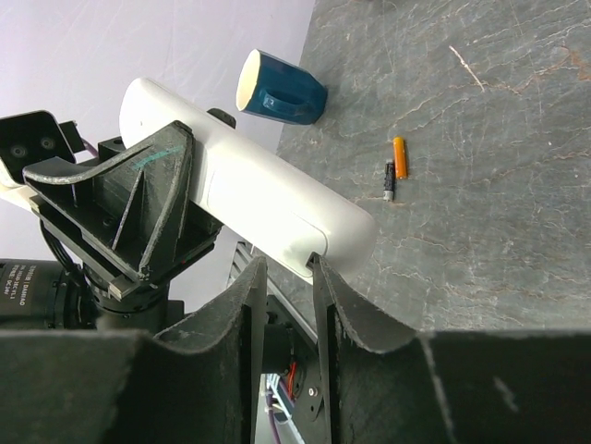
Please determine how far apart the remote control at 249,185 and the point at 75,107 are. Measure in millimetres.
~547 mm
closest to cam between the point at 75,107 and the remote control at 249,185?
Looks like the remote control at 249,185.
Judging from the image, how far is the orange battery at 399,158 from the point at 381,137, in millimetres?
Close to 52 mm.
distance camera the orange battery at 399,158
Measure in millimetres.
352 mm or so.
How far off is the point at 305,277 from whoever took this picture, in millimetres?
Somewhere near 158 mm.
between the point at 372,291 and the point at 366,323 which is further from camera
It's the point at 372,291.
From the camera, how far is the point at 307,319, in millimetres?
It's roughly 468 mm from the lens.
